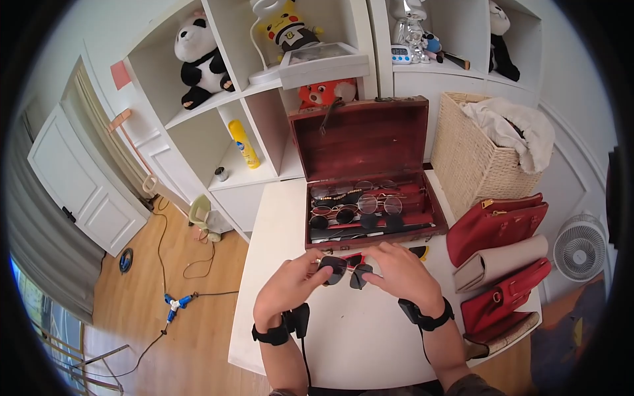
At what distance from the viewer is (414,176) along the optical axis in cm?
57.1

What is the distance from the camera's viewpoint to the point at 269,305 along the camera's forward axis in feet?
0.81

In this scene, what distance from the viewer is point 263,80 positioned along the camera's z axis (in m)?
0.49

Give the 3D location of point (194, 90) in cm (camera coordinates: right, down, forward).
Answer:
(-40.8, -36.1, 51.6)

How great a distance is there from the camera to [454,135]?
1.463 ft

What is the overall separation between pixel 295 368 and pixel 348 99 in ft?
2.44

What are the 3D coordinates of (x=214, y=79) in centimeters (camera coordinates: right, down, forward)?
(-30.8, -36.0, 48.0)

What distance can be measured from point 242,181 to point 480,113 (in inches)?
33.20

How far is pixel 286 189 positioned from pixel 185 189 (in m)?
1.28

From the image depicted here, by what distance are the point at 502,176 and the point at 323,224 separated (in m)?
0.49

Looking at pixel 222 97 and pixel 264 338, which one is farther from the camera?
pixel 222 97

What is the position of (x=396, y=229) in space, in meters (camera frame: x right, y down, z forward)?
(0.207, 0.083, 0.497)

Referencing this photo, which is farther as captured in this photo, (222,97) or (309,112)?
(222,97)

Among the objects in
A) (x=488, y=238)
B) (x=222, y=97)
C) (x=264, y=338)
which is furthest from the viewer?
(x=222, y=97)

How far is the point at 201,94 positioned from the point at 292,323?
0.70 m

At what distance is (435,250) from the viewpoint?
1.497ft

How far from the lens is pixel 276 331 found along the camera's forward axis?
0.839 feet

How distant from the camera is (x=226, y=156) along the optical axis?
34.58 inches

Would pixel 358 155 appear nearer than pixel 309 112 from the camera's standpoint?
No

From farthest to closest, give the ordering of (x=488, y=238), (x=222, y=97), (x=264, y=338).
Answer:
(x=222, y=97) → (x=488, y=238) → (x=264, y=338)

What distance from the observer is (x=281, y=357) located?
10.23 inches

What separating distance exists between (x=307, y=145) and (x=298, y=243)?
305 millimetres

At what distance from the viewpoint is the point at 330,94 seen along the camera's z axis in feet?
1.97
